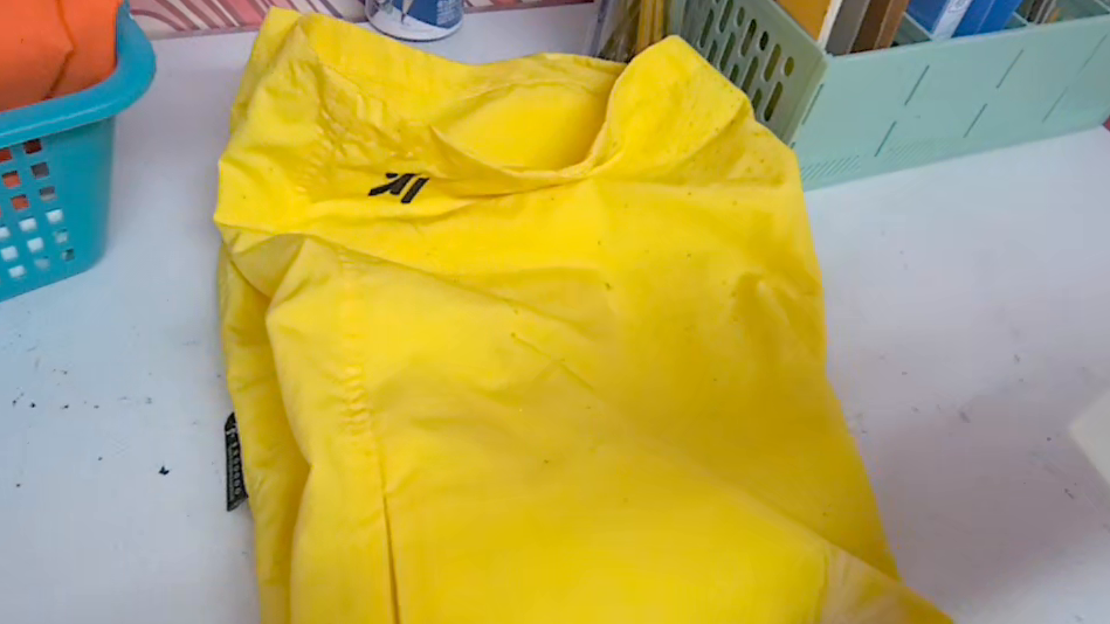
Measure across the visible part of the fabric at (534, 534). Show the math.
Real size ≈ 26.3 cm
Edge pixels: (257, 566), (870, 496)
Size in pixels = √((870 − 257)² + (566 − 496)²) = 617 px
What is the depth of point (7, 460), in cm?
31.7
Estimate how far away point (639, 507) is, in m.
0.309
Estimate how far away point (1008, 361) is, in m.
0.433
